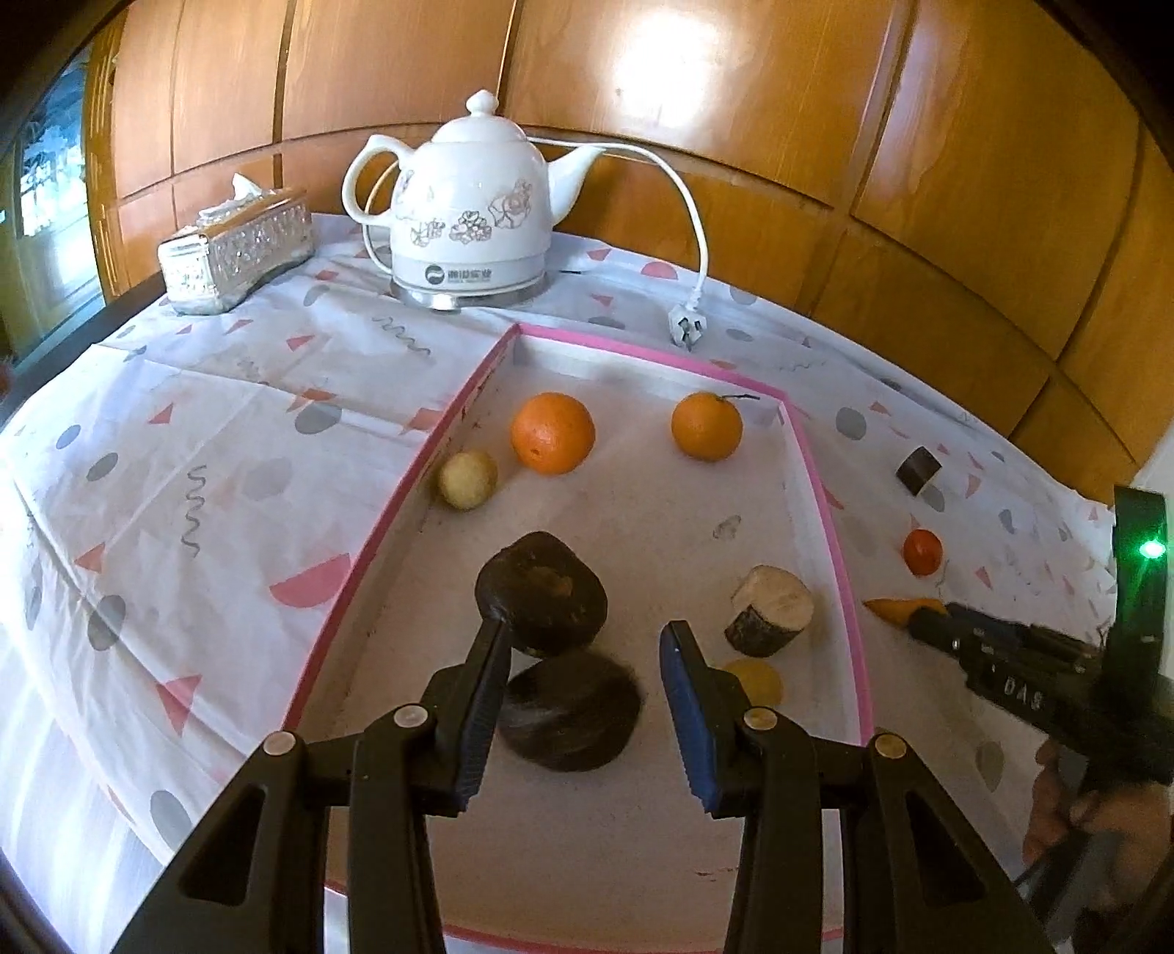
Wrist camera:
Input: Would a 5 centimetres slot accommodate the small pale fruit at (467, 481) widthwise? Answer yes or no.
Output: yes
Input: How far off is the silver tissue box from whoever took this picture (cm)? A rough figure will do. Don't use digits.
Output: thirty centimetres
Input: Estimate the camera's range to the small pale fruit at (467, 481). Answer in cm. A rough figure will do. Don't use digits.
Output: eighteen centimetres
Input: What's the spatial distance between the pink-rimmed shallow tray at (605, 859) and the small pale fruit at (467, 481) (cm)? A rough figure will do. Don't use digits.
Output: fifteen centimetres
